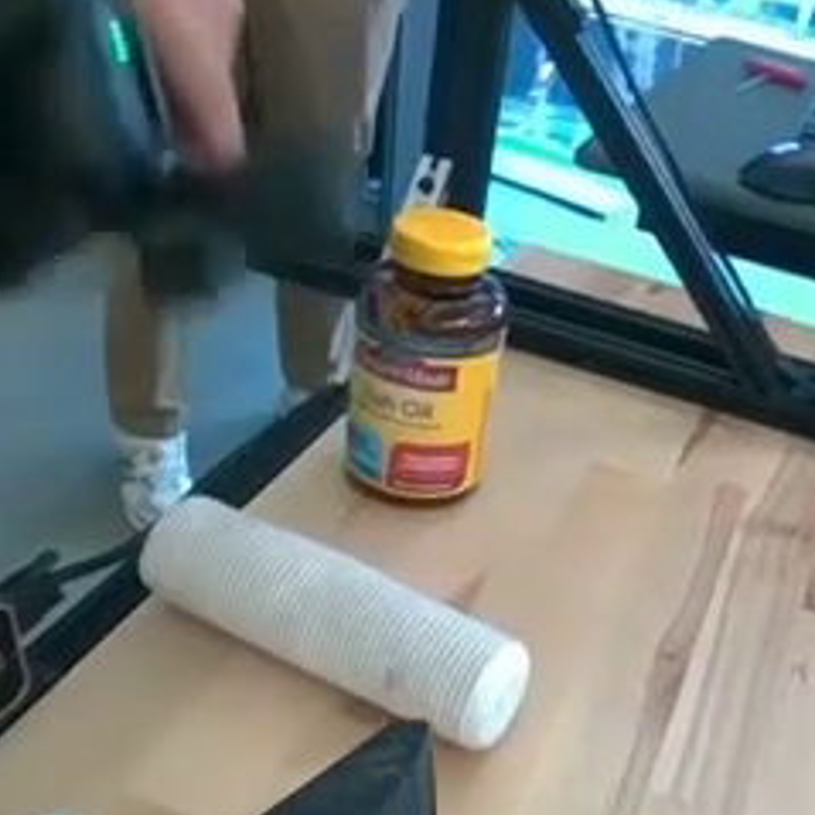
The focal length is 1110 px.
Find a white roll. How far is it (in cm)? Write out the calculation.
Position in the image: (291, 595)
Opposite edges: (155, 530), (517, 705)
Span in the image = √((517 - 155)² + (705 - 530)²) = 402 px
Physical span ≈ 16.6 cm
Depth = focal length × physical span / span in the image = 1110 × 16.6 / 402 = 45.8 cm
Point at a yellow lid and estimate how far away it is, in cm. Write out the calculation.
Position in the image: (445, 236)
Opposite edges: (393, 243), (489, 243)
Span in the image = 489 - 393 = 96 px
Physical span ≈ 4.4 cm
Depth = focal length × physical span / span in the image = 1110 × 4.4 / 96 = 50.9 cm
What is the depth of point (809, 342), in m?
0.812
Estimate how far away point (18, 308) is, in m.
2.345
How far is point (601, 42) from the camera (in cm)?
63.2
